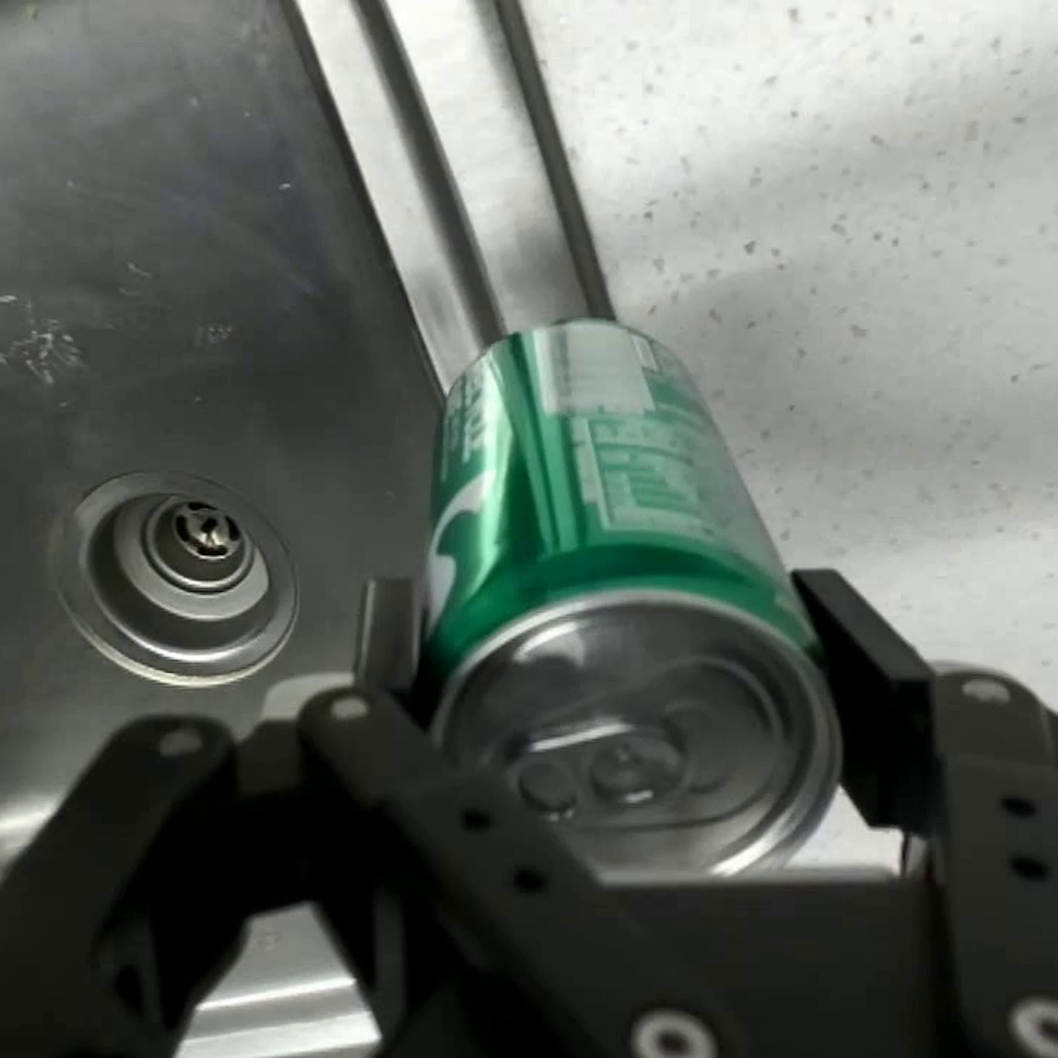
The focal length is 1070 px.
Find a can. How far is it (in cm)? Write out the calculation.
Pixel: (620, 648)
Edge pixels: (419, 700), (770, 541)
Apparent span = √((770 − 419)² + (700 − 541)²) = 385 px
Physical span ≈ 5.3 cm
Depth = focal length × physical span ÷ apparent span = 1070 × 5.3 ÷ 385 = 14.7 cm
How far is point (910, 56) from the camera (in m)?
0.250
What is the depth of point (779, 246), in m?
0.273
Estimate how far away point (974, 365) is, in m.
0.283
